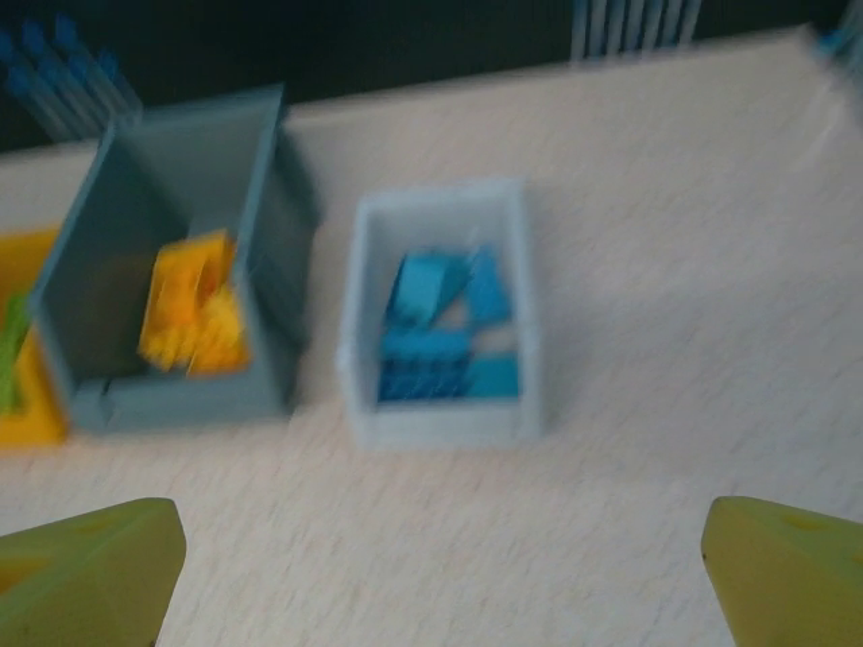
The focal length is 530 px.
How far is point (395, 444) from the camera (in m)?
0.336
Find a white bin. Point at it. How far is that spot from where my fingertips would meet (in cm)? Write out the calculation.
Where the fingertips would meet: pixel (441, 524), depth: about 9.3 cm
White bin: pixel (468, 214), depth: about 39.5 cm
Forward = object depth - fingertip depth = 39.5 - 9.3 = 30.2 cm
Right of the fingertips: about 2.5 cm
Down from the fingertips: about -12.0 cm
Total distance = sqrt(forward^2 + right^2 + down^2) = sqrt(30.2^2 + 2.5^2 + (-12.0)^2) = 32.6 cm
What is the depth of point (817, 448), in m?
0.320
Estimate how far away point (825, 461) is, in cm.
31.6
